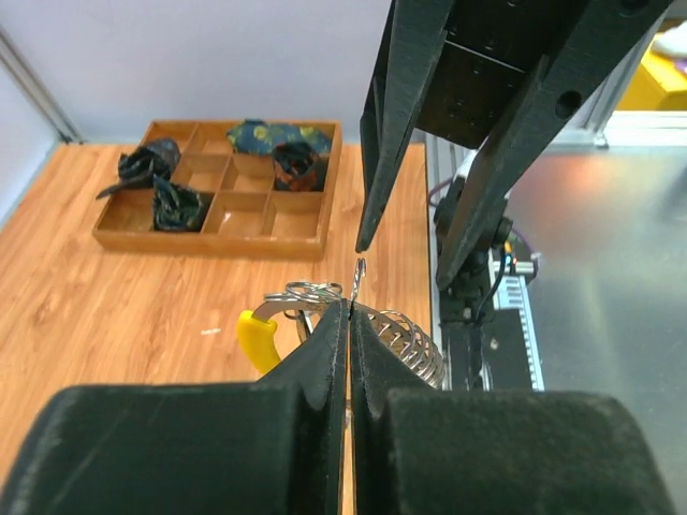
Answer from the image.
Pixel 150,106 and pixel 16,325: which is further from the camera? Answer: pixel 150,106
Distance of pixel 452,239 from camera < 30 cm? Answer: yes
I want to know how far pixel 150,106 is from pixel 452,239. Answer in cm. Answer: 80.6
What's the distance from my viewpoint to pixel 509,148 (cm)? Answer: 15.2
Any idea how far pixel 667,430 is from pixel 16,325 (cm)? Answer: 84.5
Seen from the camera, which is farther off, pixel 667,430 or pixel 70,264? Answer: pixel 70,264
